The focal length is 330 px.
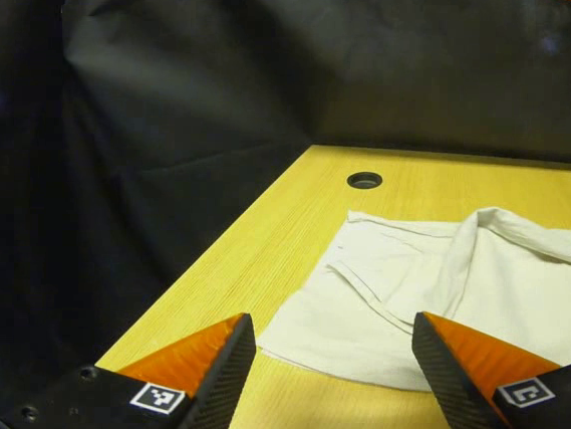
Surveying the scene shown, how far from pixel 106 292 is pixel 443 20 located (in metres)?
0.831

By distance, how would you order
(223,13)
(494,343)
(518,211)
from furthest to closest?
(223,13) > (518,211) > (494,343)

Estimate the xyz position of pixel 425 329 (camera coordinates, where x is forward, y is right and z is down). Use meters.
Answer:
(0.128, 0.061, 0.061)

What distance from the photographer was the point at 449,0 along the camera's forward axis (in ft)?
0.992

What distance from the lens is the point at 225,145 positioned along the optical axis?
2.004 ft

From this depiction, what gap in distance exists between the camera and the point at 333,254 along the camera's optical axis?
0.323 m

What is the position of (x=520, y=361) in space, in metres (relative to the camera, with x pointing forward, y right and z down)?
(0.080, 0.079, 0.063)

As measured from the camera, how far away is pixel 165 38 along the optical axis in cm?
45.6

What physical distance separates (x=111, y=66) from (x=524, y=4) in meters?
0.700

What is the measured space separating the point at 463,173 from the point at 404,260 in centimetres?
26.8

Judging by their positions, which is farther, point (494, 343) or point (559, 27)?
point (559, 27)

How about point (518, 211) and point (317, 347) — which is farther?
point (518, 211)

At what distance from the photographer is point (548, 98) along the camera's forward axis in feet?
1.119

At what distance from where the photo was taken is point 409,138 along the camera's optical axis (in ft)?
1.691

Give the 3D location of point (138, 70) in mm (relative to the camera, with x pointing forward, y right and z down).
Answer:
(495, -282, -286)

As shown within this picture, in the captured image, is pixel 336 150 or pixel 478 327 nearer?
pixel 478 327

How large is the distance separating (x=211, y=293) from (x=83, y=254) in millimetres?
432

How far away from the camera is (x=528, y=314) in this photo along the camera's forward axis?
188 mm

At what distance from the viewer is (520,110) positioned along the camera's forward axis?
380mm

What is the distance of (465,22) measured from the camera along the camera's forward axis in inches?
12.51

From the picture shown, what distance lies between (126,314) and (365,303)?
604 mm

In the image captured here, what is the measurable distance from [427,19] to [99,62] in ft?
1.906

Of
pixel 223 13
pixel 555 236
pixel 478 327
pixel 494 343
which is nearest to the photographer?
pixel 494 343
